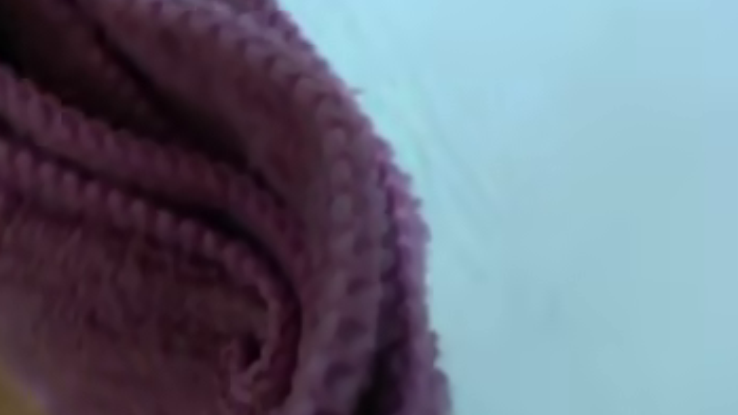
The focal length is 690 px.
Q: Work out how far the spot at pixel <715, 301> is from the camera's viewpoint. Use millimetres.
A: Depth: 505 mm.
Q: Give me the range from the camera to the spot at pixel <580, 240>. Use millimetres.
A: It's about 449 mm away.
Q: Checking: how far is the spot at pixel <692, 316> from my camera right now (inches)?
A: Approximately 20.6 in.
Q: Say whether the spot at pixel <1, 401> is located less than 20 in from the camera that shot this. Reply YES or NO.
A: YES
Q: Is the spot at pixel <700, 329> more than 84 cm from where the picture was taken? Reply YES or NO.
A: NO
